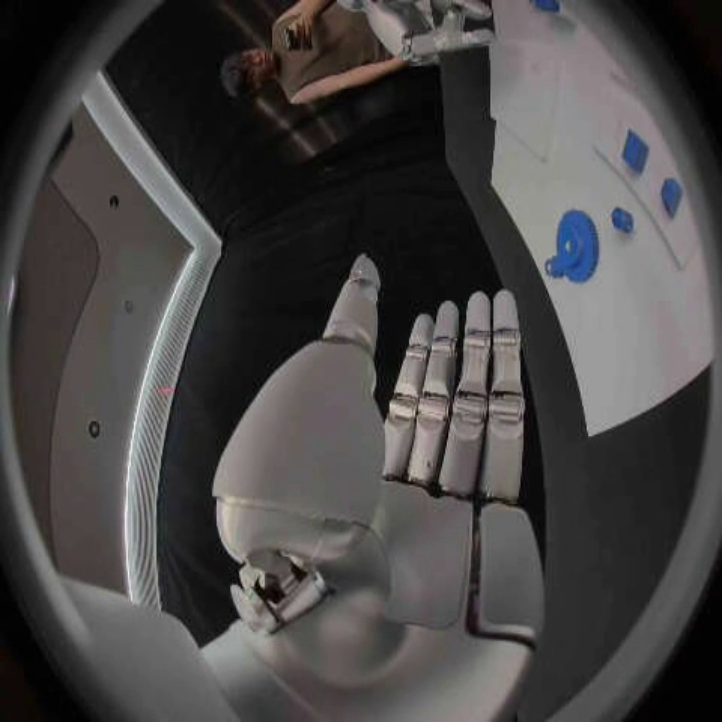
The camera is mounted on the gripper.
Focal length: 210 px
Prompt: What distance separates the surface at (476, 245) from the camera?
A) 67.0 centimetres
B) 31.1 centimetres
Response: A) 67.0 centimetres

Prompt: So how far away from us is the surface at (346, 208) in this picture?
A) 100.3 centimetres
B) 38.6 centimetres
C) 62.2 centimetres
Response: A) 100.3 centimetres

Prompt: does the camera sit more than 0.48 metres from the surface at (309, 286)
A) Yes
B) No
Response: A) Yes

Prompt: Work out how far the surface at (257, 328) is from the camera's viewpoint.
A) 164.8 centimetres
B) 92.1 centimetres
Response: B) 92.1 centimetres

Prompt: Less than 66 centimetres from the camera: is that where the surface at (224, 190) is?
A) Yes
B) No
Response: B) No

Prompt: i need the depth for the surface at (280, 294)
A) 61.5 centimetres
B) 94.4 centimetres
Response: B) 94.4 centimetres

